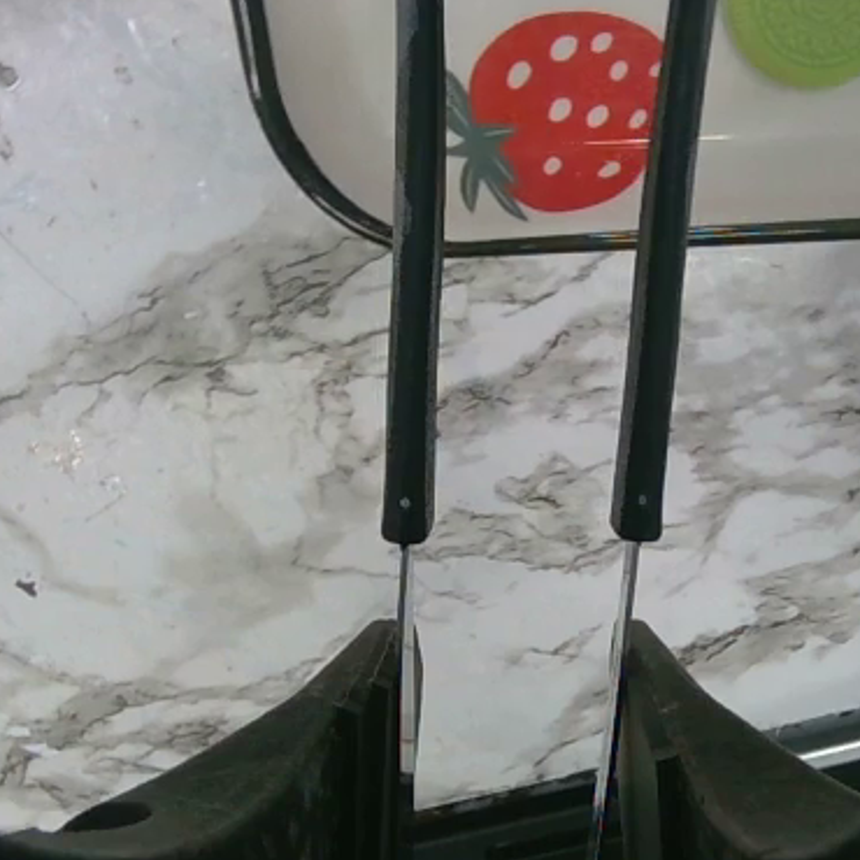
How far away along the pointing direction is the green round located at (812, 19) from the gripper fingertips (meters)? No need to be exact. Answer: The green round located at (812, 19): 0.14 meters.
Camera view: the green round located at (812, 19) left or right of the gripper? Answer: Right, that's it.
